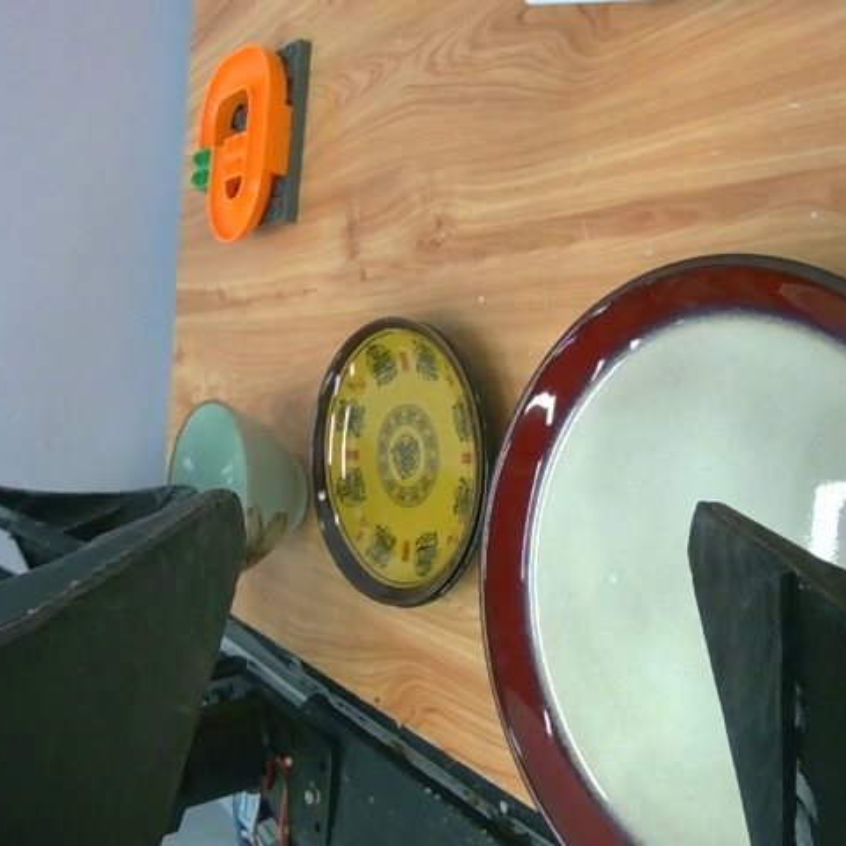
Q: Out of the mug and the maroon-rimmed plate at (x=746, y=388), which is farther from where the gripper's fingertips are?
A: the mug
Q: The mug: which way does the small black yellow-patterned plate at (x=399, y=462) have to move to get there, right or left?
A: left
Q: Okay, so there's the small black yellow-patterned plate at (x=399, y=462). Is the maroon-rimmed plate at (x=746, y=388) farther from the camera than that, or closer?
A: closer
